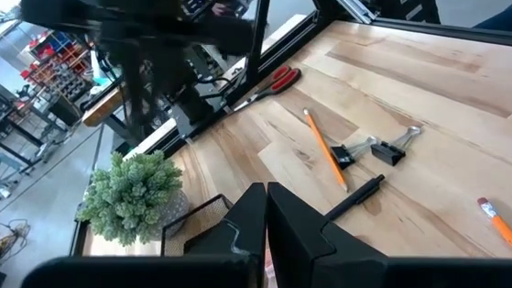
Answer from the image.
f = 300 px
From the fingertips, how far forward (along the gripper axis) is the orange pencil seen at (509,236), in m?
0.094 metres
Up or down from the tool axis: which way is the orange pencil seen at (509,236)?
down
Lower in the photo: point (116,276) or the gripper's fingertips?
point (116,276)
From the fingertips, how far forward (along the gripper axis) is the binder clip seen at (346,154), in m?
0.255 metres
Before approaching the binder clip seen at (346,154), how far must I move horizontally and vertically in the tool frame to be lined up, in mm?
120 millimetres to the right and 83 millimetres down
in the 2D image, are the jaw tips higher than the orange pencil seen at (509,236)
yes
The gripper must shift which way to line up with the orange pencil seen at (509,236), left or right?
right
